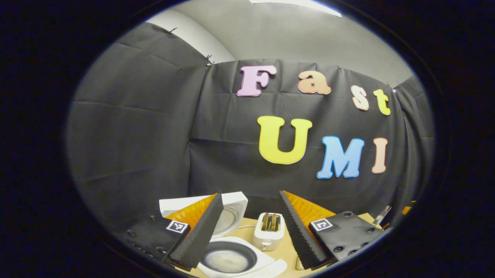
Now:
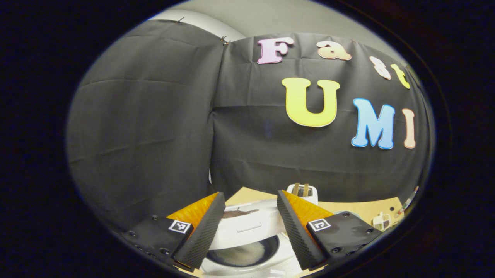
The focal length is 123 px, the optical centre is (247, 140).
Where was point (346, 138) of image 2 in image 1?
[313, 171]
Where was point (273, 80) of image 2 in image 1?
[249, 116]
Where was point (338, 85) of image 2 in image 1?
[310, 124]
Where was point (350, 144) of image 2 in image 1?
[315, 177]
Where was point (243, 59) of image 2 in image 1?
[223, 88]
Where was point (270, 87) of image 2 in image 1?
[246, 124]
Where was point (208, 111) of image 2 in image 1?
[185, 142]
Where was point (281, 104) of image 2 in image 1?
[254, 142]
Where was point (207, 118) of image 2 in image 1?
[184, 149]
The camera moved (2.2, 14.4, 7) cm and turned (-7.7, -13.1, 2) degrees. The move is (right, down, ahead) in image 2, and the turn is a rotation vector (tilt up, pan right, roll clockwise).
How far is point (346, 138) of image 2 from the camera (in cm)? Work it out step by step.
Same point in image 1: (313, 171)
Lens distortion: too large to triangulate
Estimated depth ≈ 54.1 cm
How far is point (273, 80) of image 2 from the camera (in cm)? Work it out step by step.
Same point in image 1: (249, 116)
Lens distortion: too large to triangulate
Estimated depth ≈ 69.4 cm
